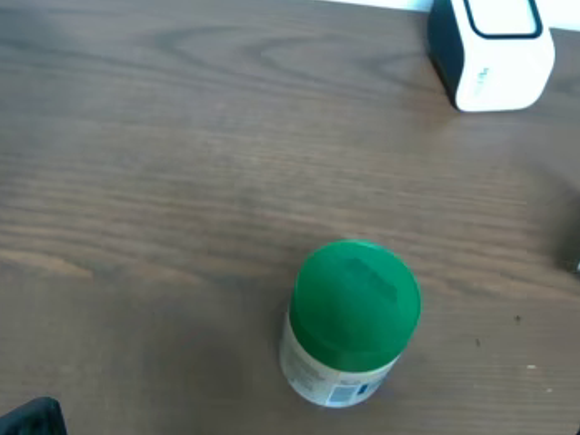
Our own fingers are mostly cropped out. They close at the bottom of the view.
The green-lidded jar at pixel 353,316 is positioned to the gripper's right.
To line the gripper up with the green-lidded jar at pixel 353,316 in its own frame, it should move 1.7cm right and 7.8cm down.
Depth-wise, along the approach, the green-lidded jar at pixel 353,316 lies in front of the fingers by 15.1cm.
